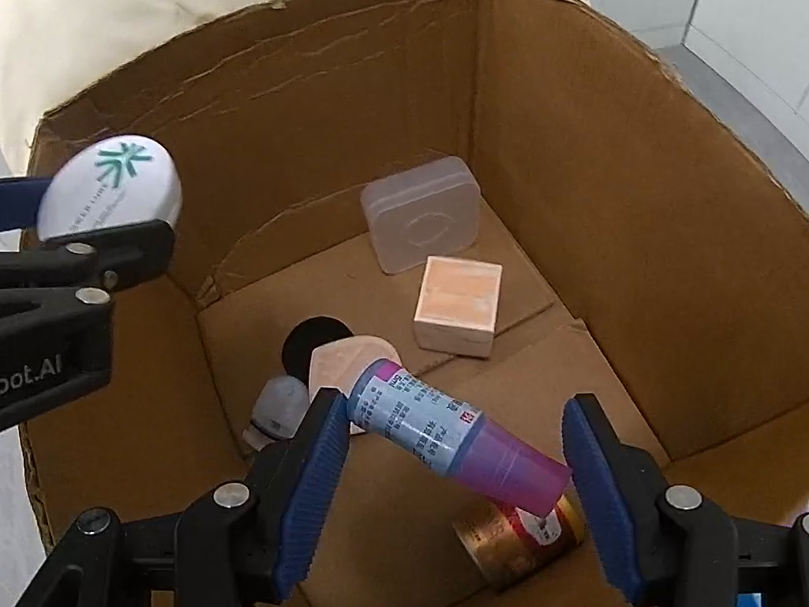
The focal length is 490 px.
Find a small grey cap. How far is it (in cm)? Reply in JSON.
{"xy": [279, 404], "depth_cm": 30.3}
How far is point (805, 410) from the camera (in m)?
0.162
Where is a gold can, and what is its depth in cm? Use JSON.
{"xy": [520, 538], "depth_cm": 23.4}
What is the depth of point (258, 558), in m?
0.063
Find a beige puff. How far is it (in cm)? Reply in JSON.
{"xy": [341, 362], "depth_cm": 30.8}
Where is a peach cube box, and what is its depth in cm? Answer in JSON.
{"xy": [458, 305], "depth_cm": 31.0}
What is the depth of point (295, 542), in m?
0.071
